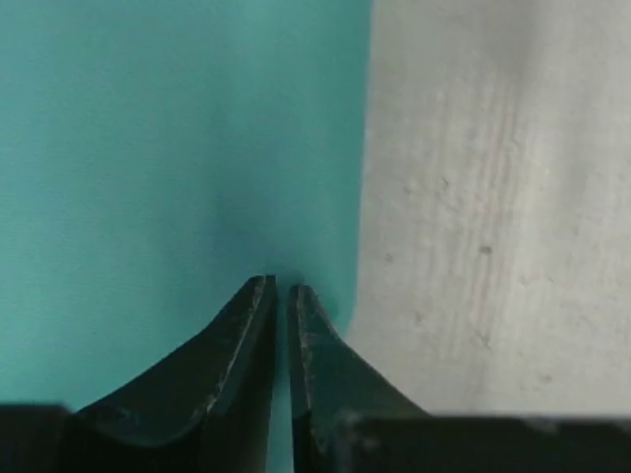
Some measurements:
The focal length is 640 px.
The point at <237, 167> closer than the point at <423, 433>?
no

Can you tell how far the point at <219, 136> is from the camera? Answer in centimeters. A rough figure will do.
16

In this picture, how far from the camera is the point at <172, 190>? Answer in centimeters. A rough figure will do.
16

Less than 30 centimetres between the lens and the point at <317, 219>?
yes

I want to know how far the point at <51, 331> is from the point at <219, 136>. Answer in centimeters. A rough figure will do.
7

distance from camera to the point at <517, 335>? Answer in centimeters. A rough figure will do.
17

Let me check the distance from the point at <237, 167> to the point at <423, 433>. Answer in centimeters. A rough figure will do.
13

